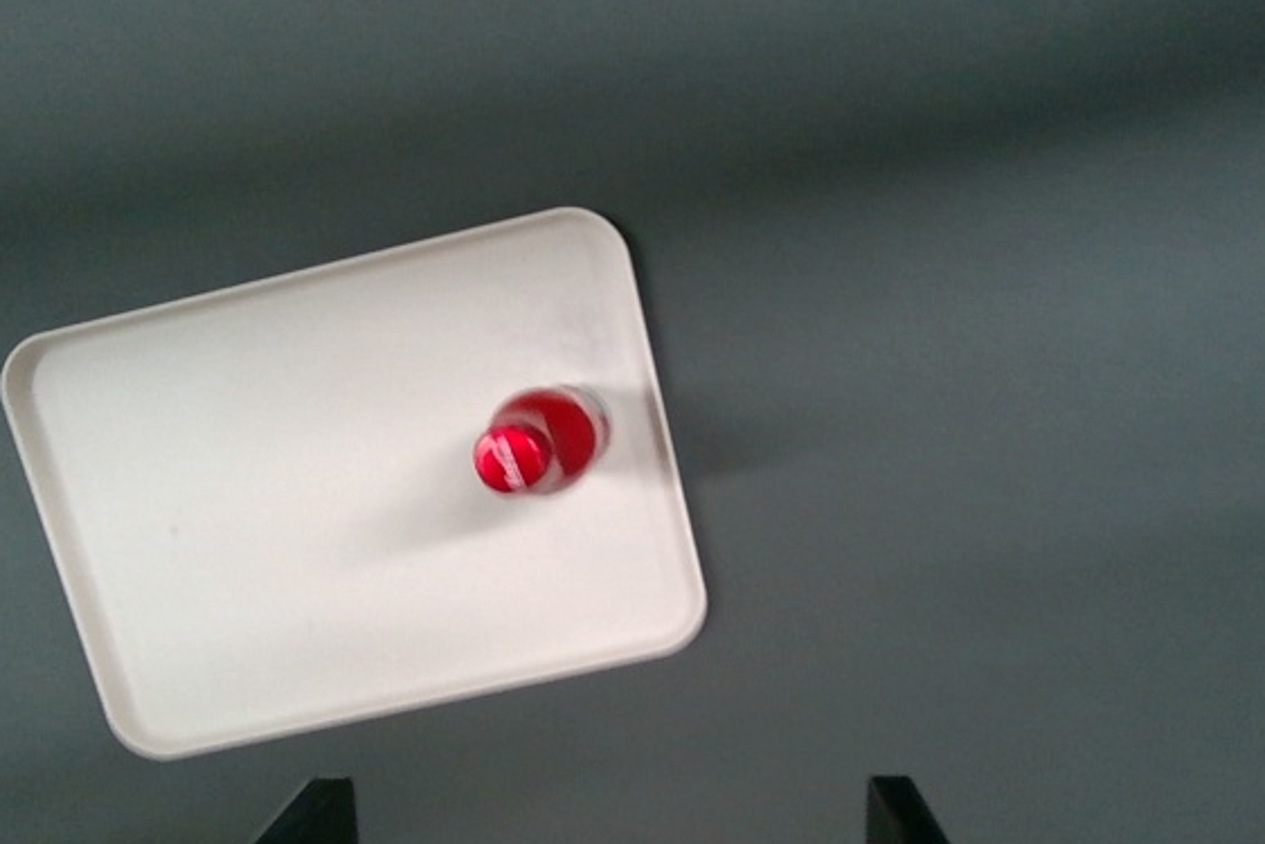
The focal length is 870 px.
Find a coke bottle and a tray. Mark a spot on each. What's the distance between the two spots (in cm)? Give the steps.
Coke bottle: pixel (534, 446), depth ≈ 33.1 cm
Tray: pixel (264, 541), depth ≈ 51.8 cm
Offset across the image ≈ 19.4 cm
Depth offset = 51.8 - 33.1 = 18.7 cm
Total distance = √(offset across the image² + depth offset²) = √(19.4² + 18.7²) = 26.9 cm
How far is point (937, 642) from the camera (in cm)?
53.0
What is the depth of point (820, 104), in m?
0.48
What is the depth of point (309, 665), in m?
0.53
